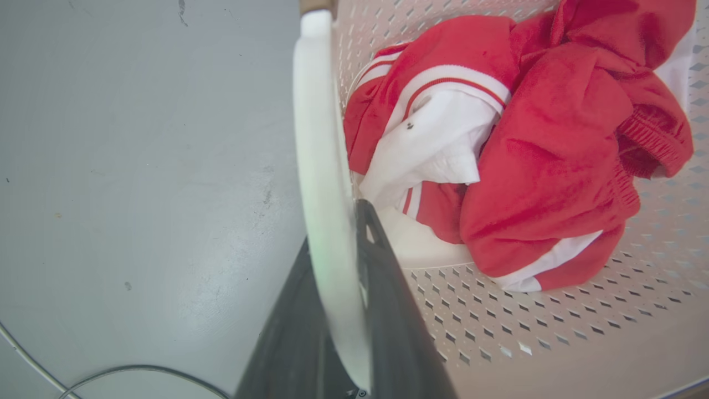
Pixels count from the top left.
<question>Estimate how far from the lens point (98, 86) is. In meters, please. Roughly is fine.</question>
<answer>0.28</answer>
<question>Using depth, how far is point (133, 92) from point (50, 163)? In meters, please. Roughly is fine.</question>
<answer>0.12</answer>
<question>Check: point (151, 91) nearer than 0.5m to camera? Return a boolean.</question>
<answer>true</answer>
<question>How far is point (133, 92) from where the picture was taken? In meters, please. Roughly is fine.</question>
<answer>0.28</answer>
